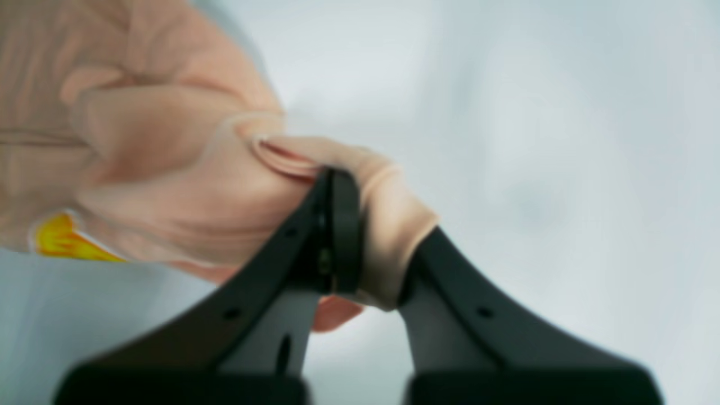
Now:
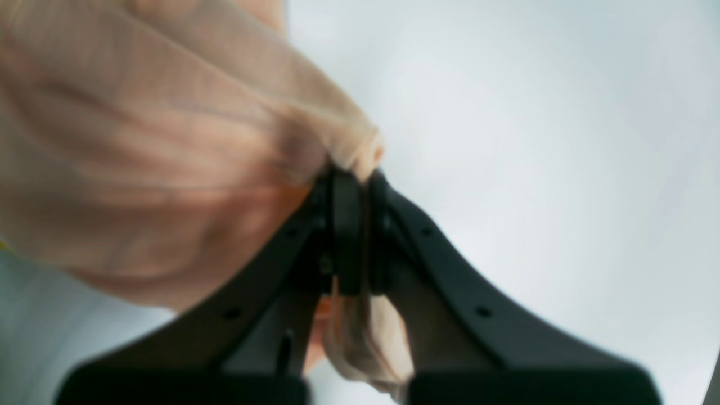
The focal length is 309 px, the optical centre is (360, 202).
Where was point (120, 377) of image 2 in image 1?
on the gripper
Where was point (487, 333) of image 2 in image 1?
on the gripper
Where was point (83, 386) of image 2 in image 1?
on the gripper
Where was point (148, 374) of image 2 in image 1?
on the gripper
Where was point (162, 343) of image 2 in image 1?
on the gripper
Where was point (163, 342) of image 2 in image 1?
on the gripper
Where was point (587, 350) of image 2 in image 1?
on the gripper
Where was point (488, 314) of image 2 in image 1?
on the gripper
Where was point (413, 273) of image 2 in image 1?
on the gripper
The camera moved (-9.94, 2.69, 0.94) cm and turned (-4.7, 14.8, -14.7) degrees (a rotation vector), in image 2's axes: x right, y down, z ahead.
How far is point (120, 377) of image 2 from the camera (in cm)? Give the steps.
Same point in image 1: it moves with the camera, so can't triangulate
Estimated depth: about 3.9 cm
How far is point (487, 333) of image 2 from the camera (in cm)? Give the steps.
Same point in image 1: it moves with the camera, so can't triangulate
Estimated depth: about 5.4 cm
